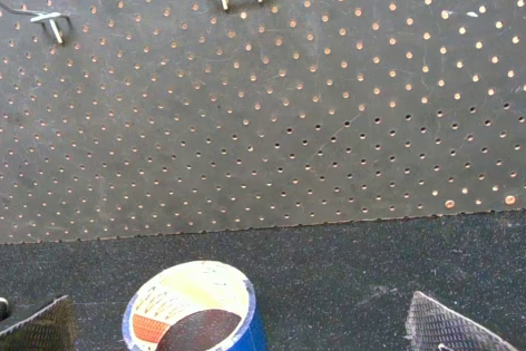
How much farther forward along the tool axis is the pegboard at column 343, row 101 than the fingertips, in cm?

23.9

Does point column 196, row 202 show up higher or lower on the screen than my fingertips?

higher

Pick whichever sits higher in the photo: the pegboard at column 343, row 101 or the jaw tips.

the pegboard at column 343, row 101

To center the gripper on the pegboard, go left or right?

right

